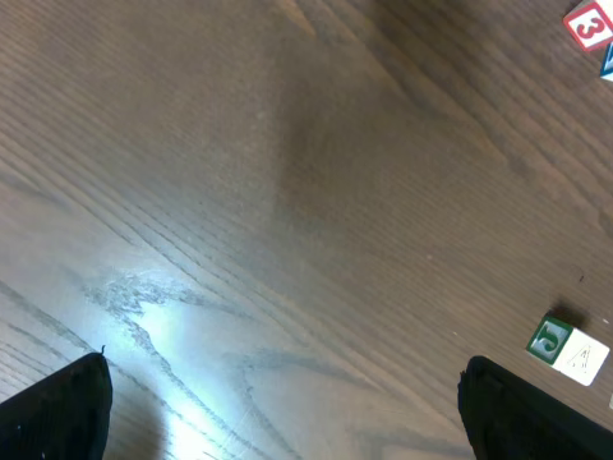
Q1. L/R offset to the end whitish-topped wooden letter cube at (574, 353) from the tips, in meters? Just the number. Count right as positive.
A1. 0.189

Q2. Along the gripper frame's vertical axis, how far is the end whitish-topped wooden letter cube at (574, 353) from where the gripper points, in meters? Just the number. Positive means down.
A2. 0.119

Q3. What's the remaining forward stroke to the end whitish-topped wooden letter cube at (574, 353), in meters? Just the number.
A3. 0.137

